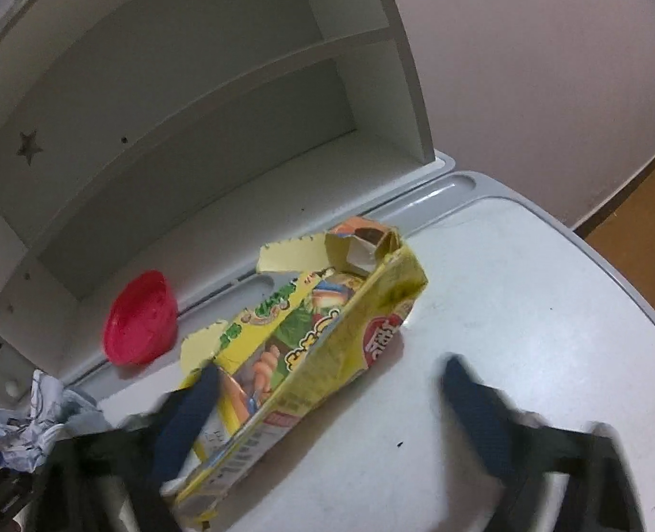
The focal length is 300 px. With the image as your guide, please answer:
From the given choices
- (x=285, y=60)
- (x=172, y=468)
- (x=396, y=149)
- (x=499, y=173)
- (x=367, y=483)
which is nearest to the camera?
(x=172, y=468)

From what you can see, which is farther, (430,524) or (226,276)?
(226,276)

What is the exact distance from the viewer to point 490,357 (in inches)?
4.26

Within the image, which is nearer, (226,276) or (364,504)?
(364,504)

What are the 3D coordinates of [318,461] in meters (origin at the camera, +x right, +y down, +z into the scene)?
(-0.004, 0.081, 0.104)

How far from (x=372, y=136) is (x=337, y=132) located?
50 mm

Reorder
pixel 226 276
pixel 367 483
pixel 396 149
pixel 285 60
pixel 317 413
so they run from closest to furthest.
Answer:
1. pixel 367 483
2. pixel 317 413
3. pixel 285 60
4. pixel 226 276
5. pixel 396 149

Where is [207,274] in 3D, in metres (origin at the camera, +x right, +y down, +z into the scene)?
(-0.097, 0.006, 0.227)

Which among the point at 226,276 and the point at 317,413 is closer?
the point at 317,413

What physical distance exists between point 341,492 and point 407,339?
74 mm

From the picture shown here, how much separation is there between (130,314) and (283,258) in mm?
163

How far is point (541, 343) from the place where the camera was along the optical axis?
102mm

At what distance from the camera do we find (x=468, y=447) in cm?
8.7

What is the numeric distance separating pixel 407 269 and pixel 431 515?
9.6cm

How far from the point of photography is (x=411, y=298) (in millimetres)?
117

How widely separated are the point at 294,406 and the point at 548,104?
2.214 feet

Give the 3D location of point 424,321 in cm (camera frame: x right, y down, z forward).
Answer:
(4.6, 2.6, 13.3)

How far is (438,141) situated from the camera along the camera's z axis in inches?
16.23

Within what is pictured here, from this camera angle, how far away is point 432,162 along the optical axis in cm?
22.0

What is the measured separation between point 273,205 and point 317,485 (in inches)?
8.86

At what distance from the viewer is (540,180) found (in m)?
0.536

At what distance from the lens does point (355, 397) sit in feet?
0.391

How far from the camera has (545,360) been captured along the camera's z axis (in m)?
0.096
